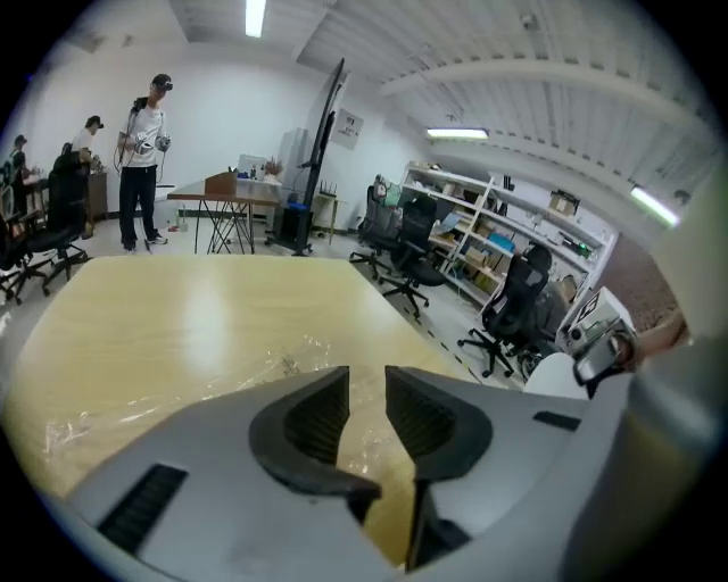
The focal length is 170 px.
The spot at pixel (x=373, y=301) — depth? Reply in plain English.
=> From the lens, the spot at pixel (x=373, y=301) is about 0.33 m away.
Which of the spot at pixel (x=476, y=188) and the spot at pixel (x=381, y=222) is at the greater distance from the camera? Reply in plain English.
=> Of the pair the spot at pixel (x=476, y=188) and the spot at pixel (x=381, y=222), the one farther out is the spot at pixel (x=476, y=188).
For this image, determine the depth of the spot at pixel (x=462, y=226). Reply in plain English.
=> The camera sees the spot at pixel (x=462, y=226) at a depth of 2.68 m.
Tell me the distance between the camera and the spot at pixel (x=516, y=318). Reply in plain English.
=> The spot at pixel (x=516, y=318) has a depth from the camera of 1.10 m.
